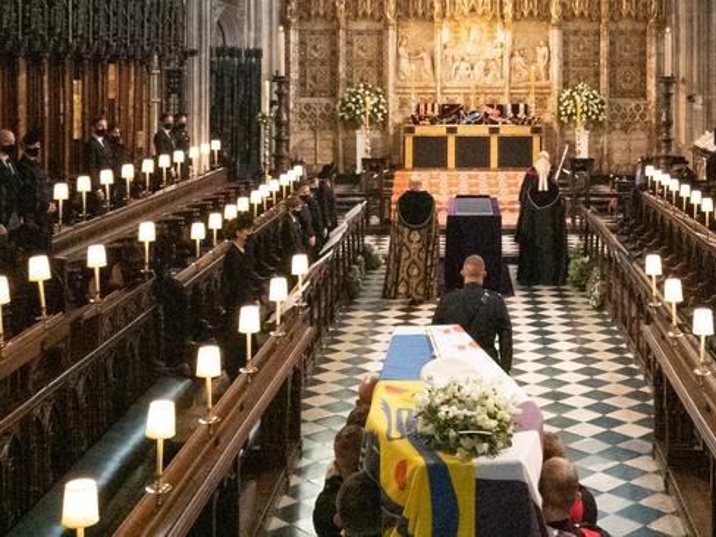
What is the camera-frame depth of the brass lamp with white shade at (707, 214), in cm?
1471.1
